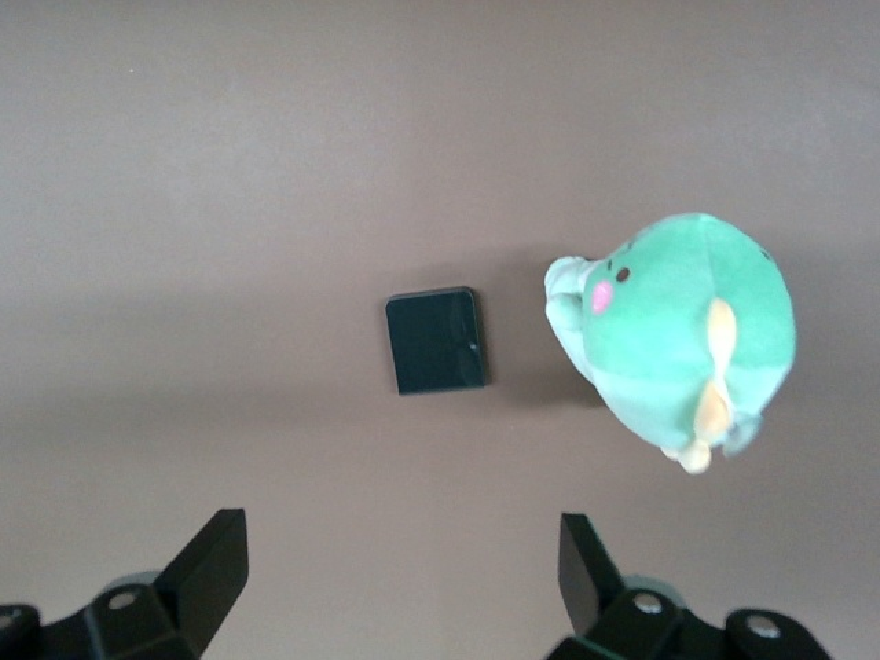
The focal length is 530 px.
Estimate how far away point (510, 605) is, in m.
0.499
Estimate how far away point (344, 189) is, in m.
0.420
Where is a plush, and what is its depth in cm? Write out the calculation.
Location: (677, 323)
Edge pixels: (633, 237), (743, 448)
Size in pixels = √((743 - 633)² + (448 - 237)²) = 238 px
True size ≈ 11.8 cm
Distance = focal length × true size / size in pixels = 530 × 11.8 / 238 = 26.3 cm
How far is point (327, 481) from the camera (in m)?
0.485
